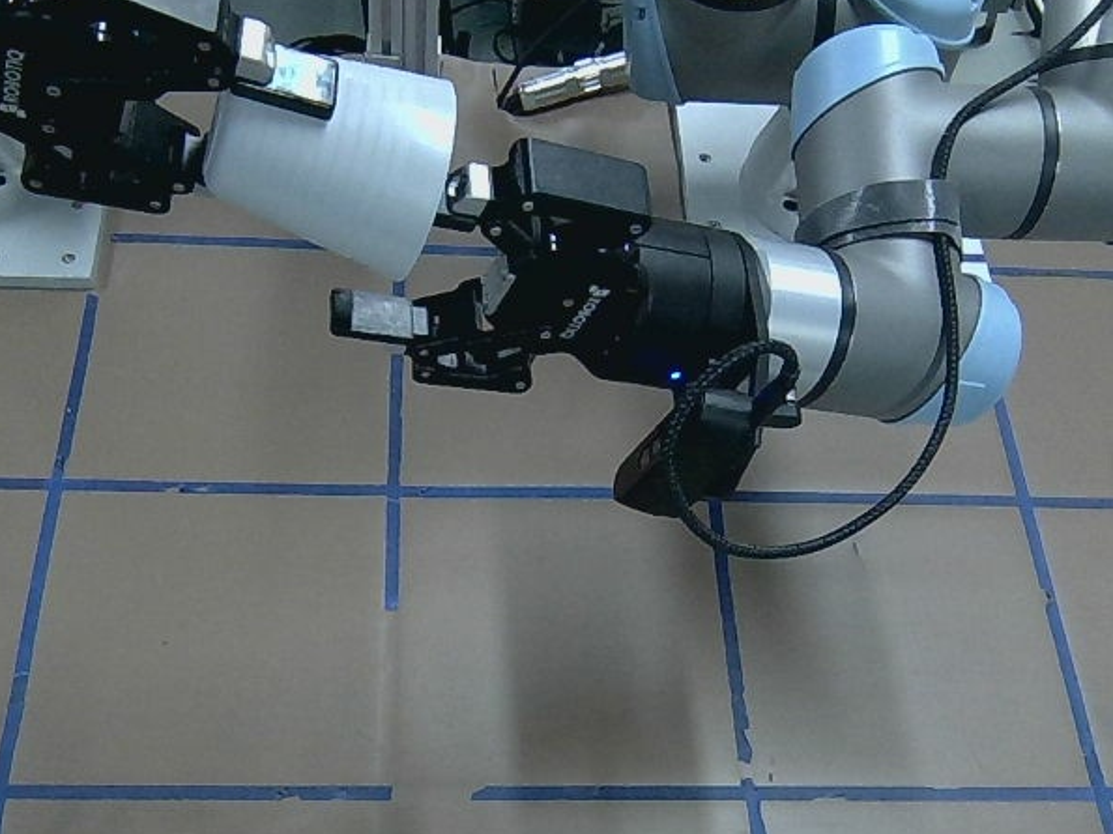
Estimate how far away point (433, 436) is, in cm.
99.3
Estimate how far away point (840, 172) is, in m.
0.632
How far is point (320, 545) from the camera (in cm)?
94.5
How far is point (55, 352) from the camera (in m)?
1.025
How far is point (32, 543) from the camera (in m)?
0.935
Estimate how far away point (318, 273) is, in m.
1.074
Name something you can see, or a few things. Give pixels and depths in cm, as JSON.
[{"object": "grey plastic cup", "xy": [365, 184], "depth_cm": 49.3}]
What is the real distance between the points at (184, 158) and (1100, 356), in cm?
82.5
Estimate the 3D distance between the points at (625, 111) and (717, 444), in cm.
73.7
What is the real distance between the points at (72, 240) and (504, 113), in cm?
39.3
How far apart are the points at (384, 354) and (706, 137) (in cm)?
36.9
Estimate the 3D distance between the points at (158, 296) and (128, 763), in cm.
40.1
